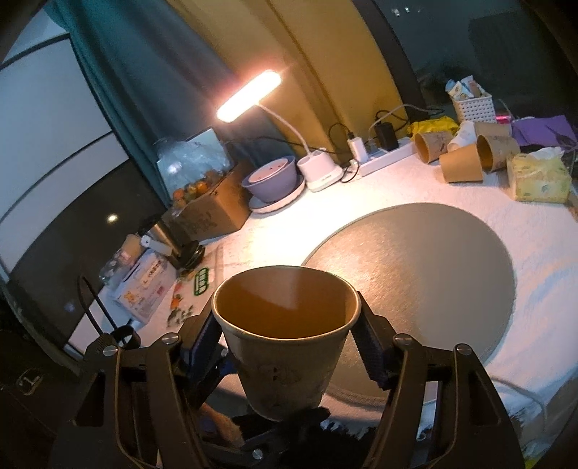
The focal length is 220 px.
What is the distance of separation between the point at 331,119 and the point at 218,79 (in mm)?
332

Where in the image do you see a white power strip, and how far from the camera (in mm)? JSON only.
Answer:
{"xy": [387, 155], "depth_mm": 479}

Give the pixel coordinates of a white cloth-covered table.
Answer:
(542, 325)

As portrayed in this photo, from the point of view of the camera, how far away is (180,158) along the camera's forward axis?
1.974 ft

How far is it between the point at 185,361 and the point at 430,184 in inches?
17.56

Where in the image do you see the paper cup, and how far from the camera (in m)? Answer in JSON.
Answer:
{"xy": [285, 339], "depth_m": 0.075}

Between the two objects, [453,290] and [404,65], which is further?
[404,65]

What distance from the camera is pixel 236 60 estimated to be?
1.364 feet

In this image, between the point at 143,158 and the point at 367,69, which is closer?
the point at 367,69

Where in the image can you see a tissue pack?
(538, 177)

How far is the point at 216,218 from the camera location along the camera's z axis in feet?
1.92

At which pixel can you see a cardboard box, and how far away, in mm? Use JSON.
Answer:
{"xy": [213, 209], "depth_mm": 563}

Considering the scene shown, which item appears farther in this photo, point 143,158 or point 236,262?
point 143,158

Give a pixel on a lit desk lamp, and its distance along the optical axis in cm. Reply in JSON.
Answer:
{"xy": [249, 96], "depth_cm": 38.4}

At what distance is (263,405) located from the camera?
10.1cm

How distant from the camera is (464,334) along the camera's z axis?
0.489 feet

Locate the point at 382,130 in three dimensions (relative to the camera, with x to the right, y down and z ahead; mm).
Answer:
(232, -255, 460)

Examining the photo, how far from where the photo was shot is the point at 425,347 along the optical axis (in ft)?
0.23

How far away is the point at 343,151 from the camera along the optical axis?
564 mm

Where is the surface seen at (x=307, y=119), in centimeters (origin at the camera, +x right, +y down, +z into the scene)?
(5.6, -30.0, 51.5)

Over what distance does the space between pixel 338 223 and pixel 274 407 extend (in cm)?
35.6

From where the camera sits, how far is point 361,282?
278mm

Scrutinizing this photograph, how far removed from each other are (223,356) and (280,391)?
0.278ft
